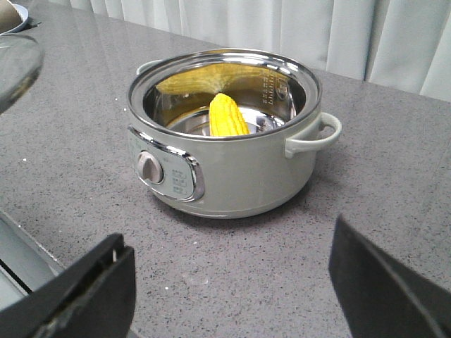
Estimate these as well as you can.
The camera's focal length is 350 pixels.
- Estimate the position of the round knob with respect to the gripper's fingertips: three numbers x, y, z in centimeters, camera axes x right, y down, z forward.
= (-8.6, -2.3, 27.5)
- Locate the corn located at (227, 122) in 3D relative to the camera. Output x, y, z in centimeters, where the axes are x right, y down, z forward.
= (0.6, -4.8, 43.8)
